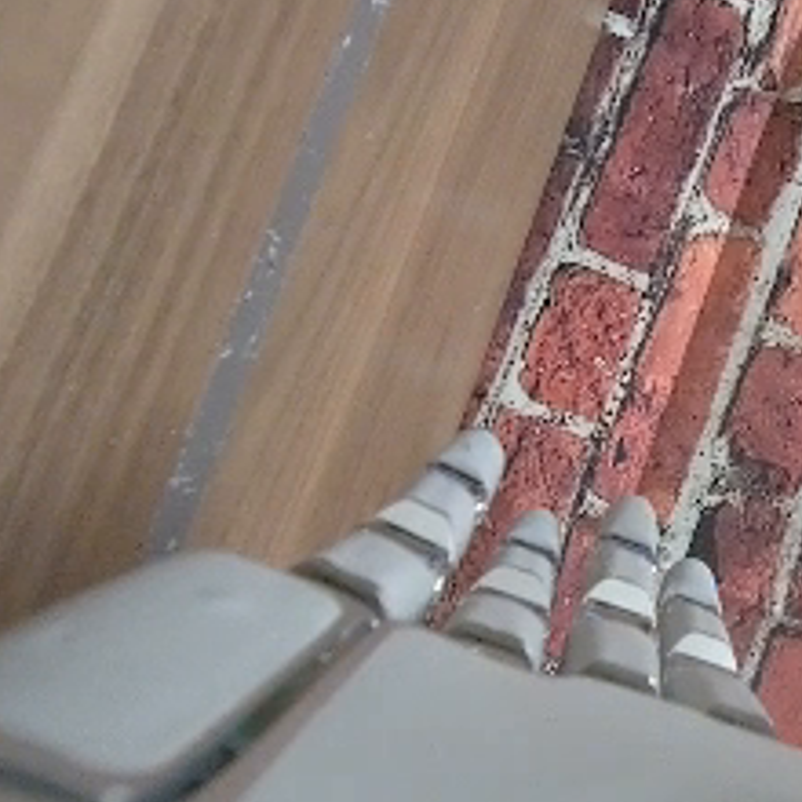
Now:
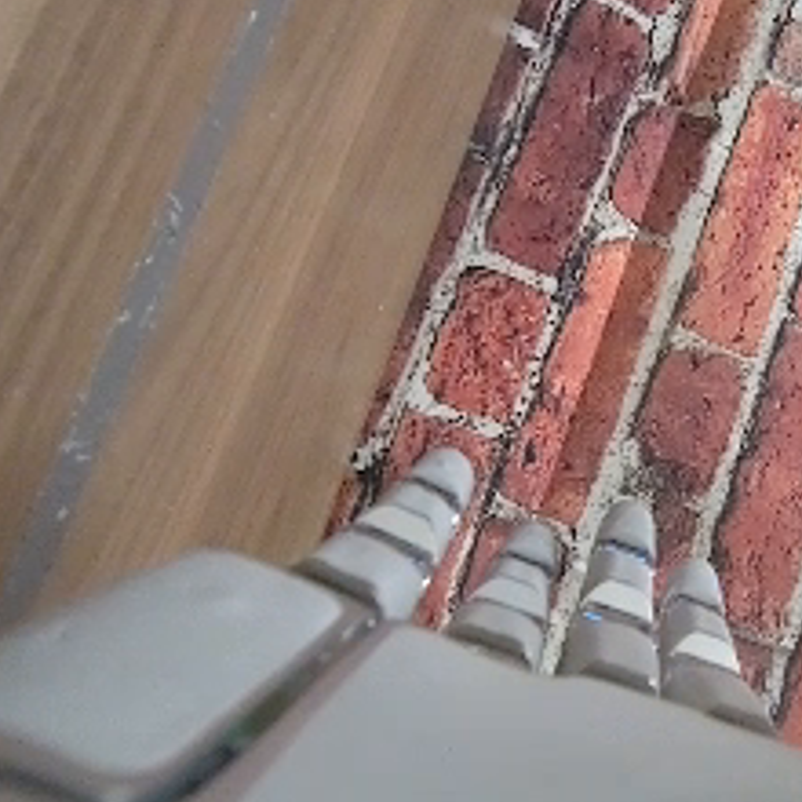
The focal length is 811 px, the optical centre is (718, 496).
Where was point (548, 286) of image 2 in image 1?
[640, 282]
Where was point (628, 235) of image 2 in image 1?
[722, 228]
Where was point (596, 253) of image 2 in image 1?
[688, 248]
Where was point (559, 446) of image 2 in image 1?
[649, 444]
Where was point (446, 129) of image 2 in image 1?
[541, 124]
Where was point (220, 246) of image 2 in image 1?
[317, 271]
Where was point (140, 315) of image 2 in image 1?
[240, 348]
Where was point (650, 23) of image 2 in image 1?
[747, 5]
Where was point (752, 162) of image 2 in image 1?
out of view
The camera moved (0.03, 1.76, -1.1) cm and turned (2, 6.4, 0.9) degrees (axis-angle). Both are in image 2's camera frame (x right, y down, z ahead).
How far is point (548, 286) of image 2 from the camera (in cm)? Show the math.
In image 1: (640, 282)
Lens distortion: small, but non-square pixels can throw off triangulation
Estimated depth ≈ 50.8 cm
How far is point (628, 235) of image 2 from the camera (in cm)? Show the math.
In image 1: (722, 228)
Lens distortion: small, but non-square pixels can throw off triangulation
Estimated depth ≈ 52.3 cm
